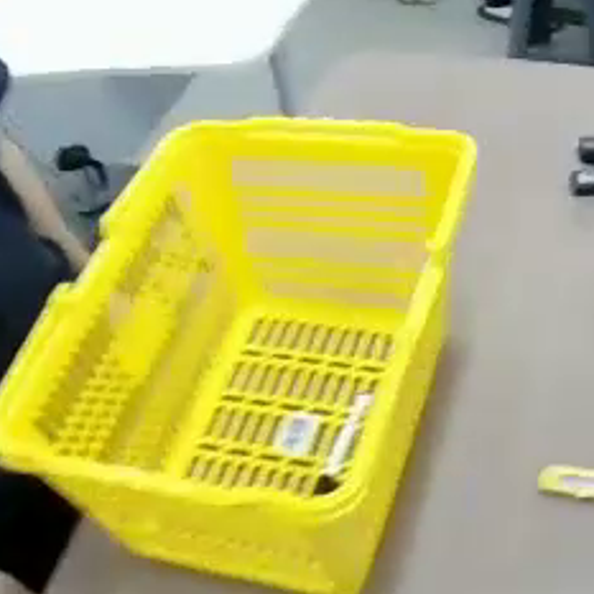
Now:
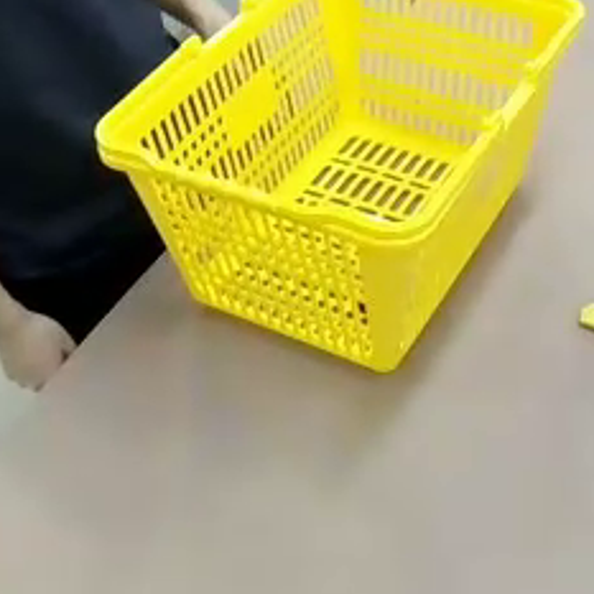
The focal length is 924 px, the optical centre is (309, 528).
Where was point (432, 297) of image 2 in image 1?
[380, 509]
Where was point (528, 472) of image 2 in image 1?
out of view
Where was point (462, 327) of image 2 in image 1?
[419, 525]
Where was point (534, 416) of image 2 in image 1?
out of view
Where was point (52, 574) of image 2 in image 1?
out of view
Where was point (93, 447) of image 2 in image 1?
out of view
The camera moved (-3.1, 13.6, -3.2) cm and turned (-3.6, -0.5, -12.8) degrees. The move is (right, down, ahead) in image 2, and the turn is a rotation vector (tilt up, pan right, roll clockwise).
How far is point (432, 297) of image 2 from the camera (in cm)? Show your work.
Same point in image 1: (380, 509)
Lens distortion: too large to triangulate
Depth ≈ 69.6 cm
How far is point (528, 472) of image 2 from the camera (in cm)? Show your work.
Same point in image 1: out of view, so can't triangulate
Depth ≈ 66.3 cm
